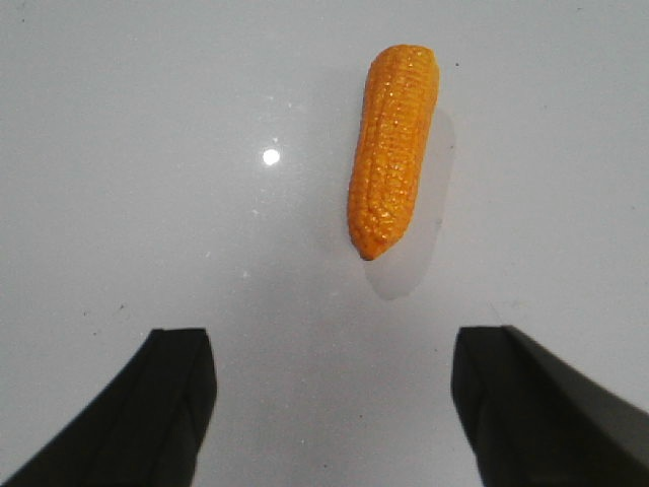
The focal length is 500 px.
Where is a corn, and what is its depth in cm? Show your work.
Location: (402, 85)
Endpoints: (374, 258), (408, 46)
Size in pixels = sqrt((408 - 374)^2 + (258 - 46)^2) = 215 px
Real size ≈ 12.9 cm
Distance = focal length * real size / size in pixels = 500 * 12.9 / 215 = 30.0 cm
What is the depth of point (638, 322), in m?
0.268
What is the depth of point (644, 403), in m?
0.252
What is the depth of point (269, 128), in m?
0.343
